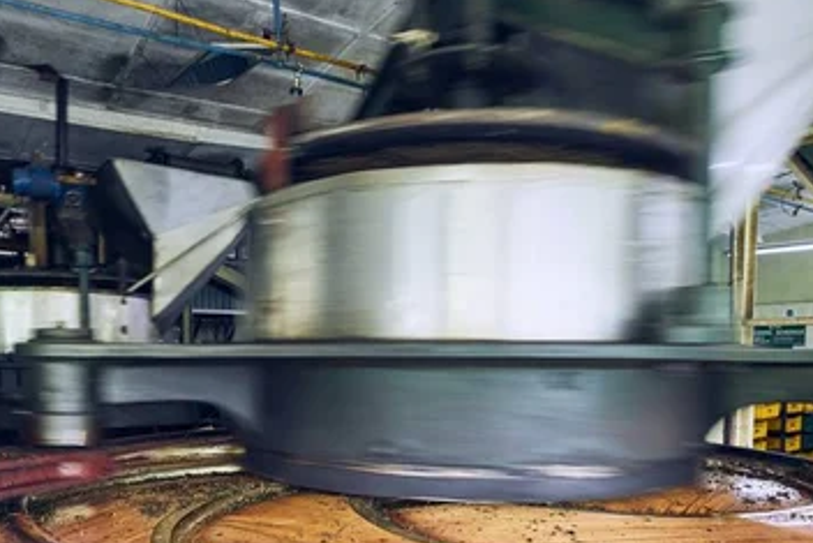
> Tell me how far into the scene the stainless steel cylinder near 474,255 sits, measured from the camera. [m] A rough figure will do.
2.2 m.
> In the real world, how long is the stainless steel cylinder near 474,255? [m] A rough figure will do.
around 1.1 m
